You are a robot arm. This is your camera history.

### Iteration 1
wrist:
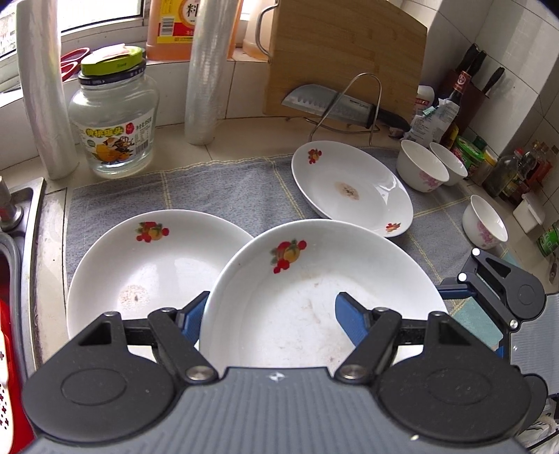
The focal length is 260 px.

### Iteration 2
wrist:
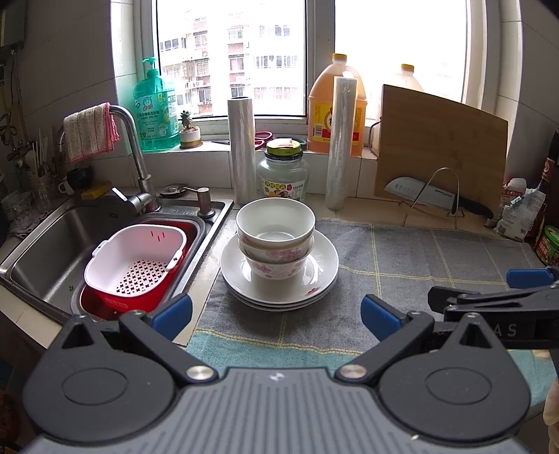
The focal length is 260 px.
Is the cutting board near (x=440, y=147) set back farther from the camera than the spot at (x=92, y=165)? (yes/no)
No

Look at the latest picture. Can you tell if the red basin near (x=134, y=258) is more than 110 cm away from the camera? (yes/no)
No

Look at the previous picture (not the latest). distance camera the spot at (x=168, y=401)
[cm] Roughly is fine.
Estimated at 5 cm.

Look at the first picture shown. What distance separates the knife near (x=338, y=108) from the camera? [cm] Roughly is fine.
Close to 38 cm.

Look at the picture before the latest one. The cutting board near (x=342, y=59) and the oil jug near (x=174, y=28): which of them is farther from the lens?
It's the cutting board.

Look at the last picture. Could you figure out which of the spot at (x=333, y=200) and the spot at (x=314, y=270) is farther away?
The spot at (x=333, y=200) is the more distant one.

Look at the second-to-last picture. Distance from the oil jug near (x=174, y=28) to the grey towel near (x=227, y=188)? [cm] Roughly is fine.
Somewhere around 25 cm.

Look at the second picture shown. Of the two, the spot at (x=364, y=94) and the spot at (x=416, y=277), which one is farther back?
It's the spot at (x=364, y=94).

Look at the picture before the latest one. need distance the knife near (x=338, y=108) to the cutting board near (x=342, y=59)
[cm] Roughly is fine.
Approximately 8 cm.

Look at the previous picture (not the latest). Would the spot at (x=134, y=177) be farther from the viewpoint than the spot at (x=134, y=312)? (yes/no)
Yes

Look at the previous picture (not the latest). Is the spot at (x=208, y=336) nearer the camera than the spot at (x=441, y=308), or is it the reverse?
The spot at (x=208, y=336).

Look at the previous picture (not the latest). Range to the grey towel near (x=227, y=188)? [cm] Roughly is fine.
30 cm or so.

